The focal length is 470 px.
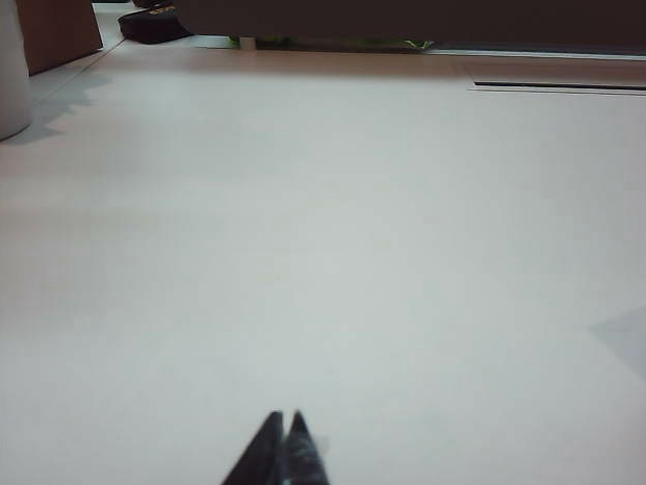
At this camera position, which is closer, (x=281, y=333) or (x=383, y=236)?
(x=281, y=333)

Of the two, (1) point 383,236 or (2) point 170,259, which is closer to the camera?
(2) point 170,259

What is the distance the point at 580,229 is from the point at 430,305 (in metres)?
0.155

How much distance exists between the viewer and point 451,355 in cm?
26.3

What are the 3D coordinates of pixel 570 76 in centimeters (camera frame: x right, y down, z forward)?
(34.4, -23.1, 65.3)

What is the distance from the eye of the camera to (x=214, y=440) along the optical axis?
0.222 meters

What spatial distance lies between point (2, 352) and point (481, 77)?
2.017 feet

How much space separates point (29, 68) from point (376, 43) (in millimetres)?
476

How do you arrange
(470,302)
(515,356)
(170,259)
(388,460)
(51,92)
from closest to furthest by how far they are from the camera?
(388,460)
(515,356)
(470,302)
(170,259)
(51,92)

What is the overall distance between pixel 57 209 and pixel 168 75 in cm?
31.9

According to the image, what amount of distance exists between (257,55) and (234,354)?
556mm

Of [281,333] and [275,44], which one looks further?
[275,44]

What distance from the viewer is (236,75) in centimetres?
63.1

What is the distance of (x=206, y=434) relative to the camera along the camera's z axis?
225mm

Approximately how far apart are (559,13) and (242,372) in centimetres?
68.3

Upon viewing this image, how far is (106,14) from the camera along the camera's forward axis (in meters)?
0.888

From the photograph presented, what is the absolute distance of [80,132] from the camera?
48.4cm

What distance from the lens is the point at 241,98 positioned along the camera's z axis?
1.857 ft

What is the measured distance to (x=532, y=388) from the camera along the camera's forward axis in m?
0.246

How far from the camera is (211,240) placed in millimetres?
344

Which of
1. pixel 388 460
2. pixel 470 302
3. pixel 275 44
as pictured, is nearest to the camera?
pixel 388 460

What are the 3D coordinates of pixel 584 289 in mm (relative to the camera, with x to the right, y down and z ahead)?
(171, 31, 307)

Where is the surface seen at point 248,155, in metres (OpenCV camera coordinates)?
(-0.071, -0.083, 0.450)
